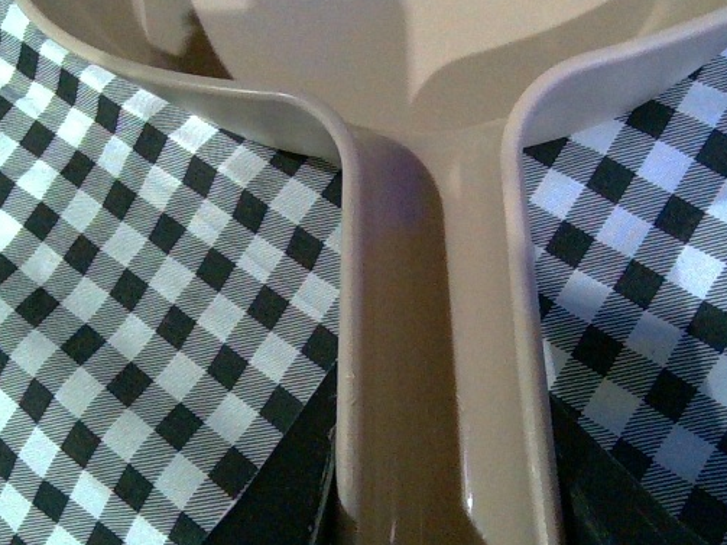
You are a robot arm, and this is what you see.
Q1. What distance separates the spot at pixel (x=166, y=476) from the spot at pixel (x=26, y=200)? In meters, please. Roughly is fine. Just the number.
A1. 0.10

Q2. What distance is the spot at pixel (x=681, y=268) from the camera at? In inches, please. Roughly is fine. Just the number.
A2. 6

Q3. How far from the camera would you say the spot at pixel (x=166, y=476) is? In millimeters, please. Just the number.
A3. 155

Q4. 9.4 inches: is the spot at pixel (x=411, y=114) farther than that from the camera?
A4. no

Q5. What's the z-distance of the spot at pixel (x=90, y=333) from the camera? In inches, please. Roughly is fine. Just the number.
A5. 7

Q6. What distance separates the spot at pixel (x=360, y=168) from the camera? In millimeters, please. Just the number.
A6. 90

